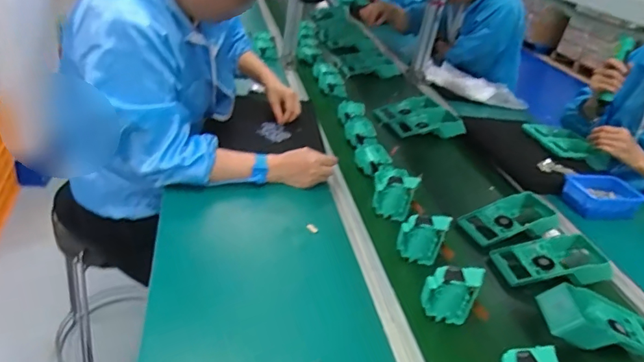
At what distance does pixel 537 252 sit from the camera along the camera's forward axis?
80.1cm

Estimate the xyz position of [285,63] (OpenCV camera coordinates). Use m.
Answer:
(-0.118, -0.385, 1.543)

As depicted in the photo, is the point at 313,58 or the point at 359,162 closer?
the point at 359,162

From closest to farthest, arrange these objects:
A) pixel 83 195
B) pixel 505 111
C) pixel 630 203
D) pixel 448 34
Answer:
pixel 83 195 → pixel 630 203 → pixel 505 111 → pixel 448 34

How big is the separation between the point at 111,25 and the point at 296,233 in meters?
0.424

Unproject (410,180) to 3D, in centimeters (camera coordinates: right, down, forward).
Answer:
(15.8, -0.2, 83.7)

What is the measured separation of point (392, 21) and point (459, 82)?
55.9 cm

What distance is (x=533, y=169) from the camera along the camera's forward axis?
1.217 metres

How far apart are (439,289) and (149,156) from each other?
50.9cm

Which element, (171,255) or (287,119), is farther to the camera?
(287,119)

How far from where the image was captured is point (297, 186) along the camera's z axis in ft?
2.866

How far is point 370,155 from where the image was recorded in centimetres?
99.0

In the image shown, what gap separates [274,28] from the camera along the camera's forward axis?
1606 millimetres

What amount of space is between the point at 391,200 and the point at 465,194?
444 millimetres

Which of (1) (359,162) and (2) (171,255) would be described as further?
(1) (359,162)

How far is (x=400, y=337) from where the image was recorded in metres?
0.620

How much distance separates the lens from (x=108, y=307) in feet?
4.699

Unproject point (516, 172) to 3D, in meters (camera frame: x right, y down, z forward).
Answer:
(0.509, -0.021, 1.228)

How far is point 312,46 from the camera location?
69.71 inches

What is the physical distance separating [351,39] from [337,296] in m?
1.558

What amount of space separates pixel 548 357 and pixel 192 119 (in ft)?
2.163

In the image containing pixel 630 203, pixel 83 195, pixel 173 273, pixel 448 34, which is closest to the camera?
pixel 173 273

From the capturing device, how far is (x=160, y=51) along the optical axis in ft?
2.442
